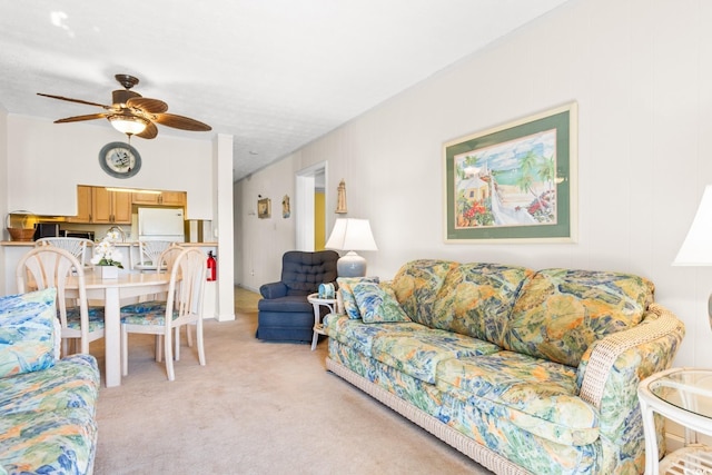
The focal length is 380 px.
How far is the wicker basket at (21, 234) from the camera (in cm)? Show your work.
Endpoints: (7, 231), (35, 231)
Actual span ≈ 30.7 cm
Apparent span = 35 - 7 = 28 px
Depth = focal length · actual span / apparent span = 380 · 30.7 / 28 = 416.6 cm
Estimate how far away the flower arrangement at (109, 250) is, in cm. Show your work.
Endpoints: (110, 231), (110, 266)
Actual span ≈ 28.3 cm
Apparent span = 266 - 231 = 35 px
Depth = focal length · actual span / apparent span = 380 · 28.3 / 35 = 307.3 cm
